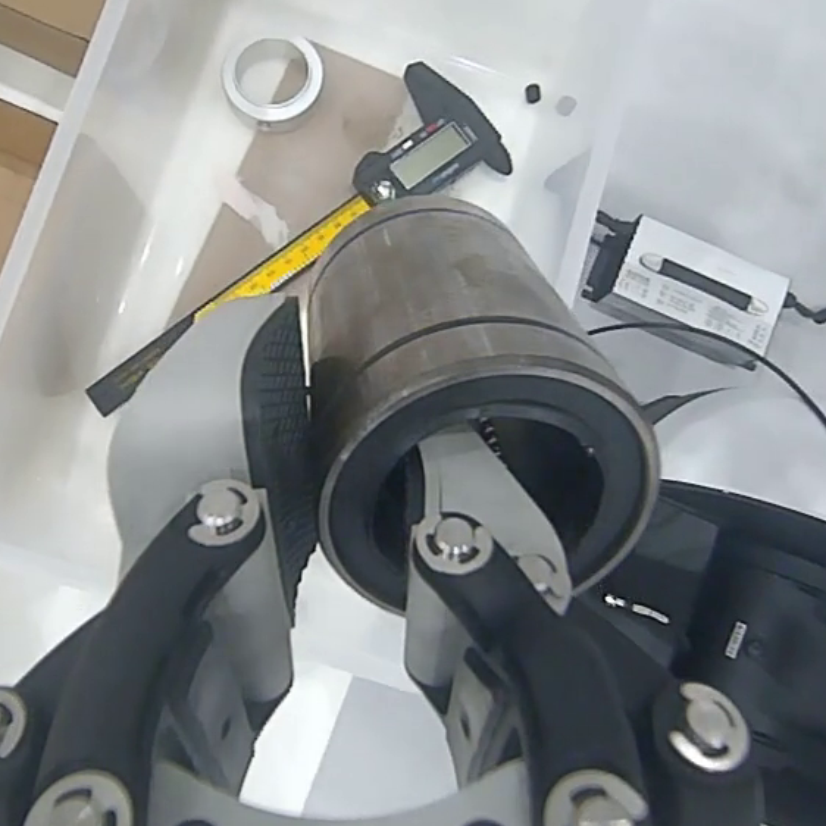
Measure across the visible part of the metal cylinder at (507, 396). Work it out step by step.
Real size ≈ 5.1 cm
Edge pixels: (313, 410), (624, 388)
Apparent size = √((624 - 313)² + (410 - 388)²) = 312 px
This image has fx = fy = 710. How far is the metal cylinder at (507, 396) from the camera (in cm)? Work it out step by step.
Distance = focal length × real size / apparent size = 710 × 5.1 / 312 = 11.6 cm
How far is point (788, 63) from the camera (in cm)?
113.4
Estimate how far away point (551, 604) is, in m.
0.08
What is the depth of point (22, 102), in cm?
35.4
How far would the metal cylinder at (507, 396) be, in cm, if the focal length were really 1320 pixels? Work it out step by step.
Distance = focal length × real size / apparent size = 1320 × 5.1 / 312 = 21.6 cm
